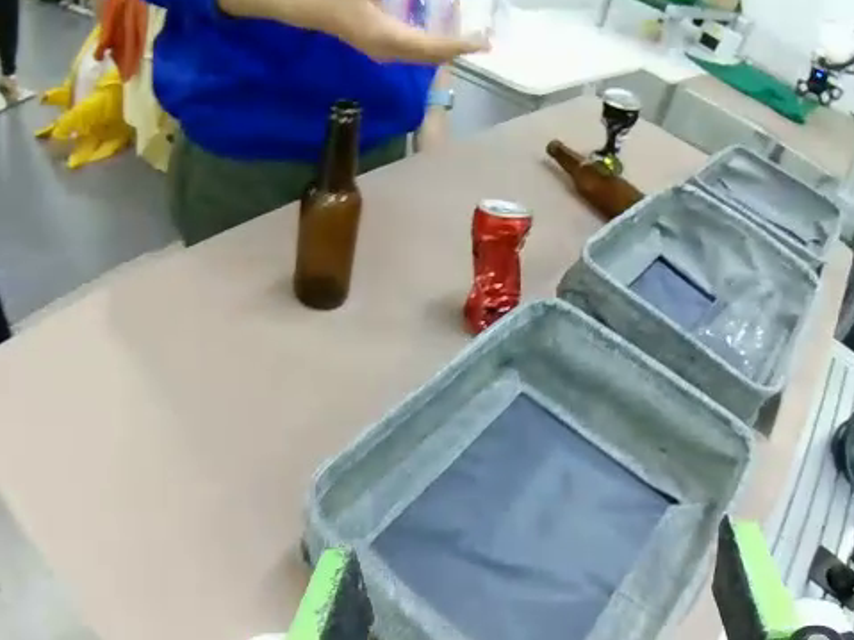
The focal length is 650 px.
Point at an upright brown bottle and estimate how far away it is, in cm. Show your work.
Position in the image: (330, 209)
Opposite edges: (302, 201), (360, 208)
Apparent size = √((360 - 302)² + (208 - 201)²) = 58 px
Physical size ≈ 5.0 cm
Depth = focal length · physical size / apparent size = 650 · 5.0 / 58 = 56.0 cm
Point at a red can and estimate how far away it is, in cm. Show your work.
Position in the image: (496, 264)
Opposite edges: (473, 265), (519, 269)
Apparent size = √((519 - 473)² + (269 - 265)²) = 46 px
Physical size ≈ 4.1 cm
Depth = focal length · physical size / apparent size = 650 · 4.1 / 46 = 57.9 cm
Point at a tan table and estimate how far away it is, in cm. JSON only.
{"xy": [122, 405], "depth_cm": 47.6}
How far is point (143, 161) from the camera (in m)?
2.260
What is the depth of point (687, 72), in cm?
190.1
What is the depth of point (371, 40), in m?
0.447
